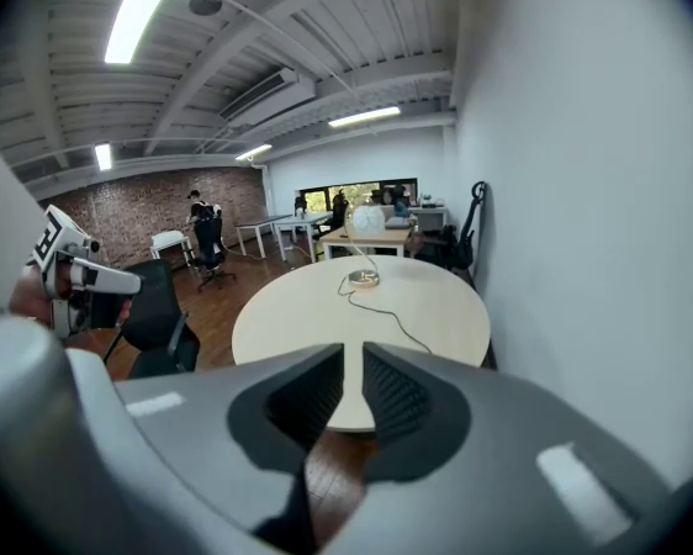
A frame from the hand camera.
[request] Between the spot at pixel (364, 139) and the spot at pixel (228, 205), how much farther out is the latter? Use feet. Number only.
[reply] 3.2
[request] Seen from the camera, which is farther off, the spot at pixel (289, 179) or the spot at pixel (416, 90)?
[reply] spot at pixel (289, 179)
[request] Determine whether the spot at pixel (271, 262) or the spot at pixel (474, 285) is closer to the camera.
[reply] spot at pixel (474, 285)
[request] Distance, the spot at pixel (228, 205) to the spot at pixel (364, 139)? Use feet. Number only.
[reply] 13.0
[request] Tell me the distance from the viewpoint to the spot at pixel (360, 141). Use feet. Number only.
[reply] 11.5
